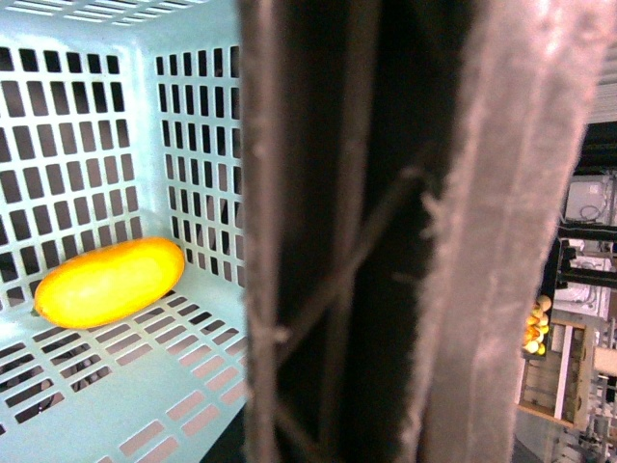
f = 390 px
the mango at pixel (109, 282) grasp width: 5.8 centimeters
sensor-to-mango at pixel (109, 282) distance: 29.1 centimeters
